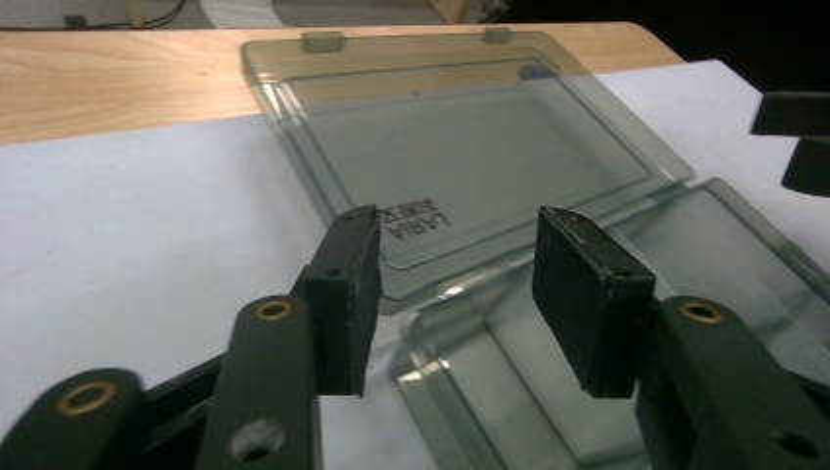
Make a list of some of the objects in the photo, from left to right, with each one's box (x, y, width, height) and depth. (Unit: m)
white paper sheet: [0, 63, 830, 405], 0.149 m
clear plastic box: [243, 29, 587, 441], 0.238 m

